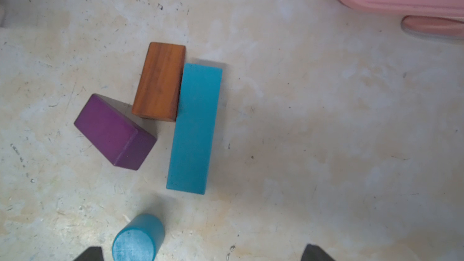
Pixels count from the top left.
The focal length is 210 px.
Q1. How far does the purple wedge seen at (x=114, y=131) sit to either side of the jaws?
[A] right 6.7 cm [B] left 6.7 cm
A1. B

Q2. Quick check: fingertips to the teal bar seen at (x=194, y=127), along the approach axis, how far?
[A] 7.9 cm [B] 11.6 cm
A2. A

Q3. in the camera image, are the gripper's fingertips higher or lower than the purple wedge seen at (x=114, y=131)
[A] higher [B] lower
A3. B

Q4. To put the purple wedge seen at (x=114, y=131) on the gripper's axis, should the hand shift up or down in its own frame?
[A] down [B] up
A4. B

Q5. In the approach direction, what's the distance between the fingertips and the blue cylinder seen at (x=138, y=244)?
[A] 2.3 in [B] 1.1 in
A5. B

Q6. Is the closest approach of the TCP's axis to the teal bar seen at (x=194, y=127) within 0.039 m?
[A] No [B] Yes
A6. B

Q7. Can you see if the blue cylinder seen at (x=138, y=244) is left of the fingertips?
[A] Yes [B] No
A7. A

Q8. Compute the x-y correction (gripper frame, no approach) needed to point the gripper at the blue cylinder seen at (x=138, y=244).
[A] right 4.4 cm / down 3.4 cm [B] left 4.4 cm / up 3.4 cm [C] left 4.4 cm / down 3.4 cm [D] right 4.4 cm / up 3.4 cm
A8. C

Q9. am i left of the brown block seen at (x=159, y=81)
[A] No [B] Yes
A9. A

